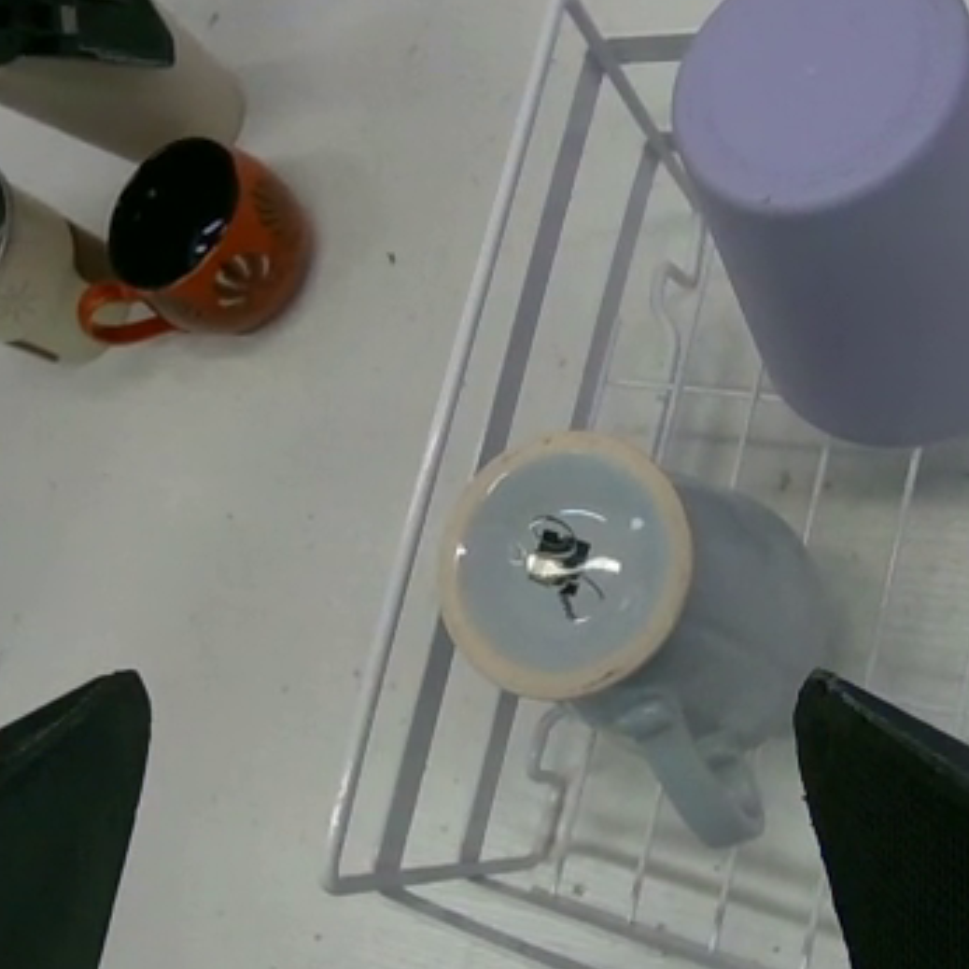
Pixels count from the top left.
Any idea how wide the orange-red mug is (millimetres)? Just the number. -> 90
Not the pixel distance, the real one: how far is the orange-red mug near (222, 270) from the lavender tumbler near (847, 141) (millimetres)? Just the number. -> 305
How far back from the lens is the lavender tumbler (millimetres)? Just the number. -> 215
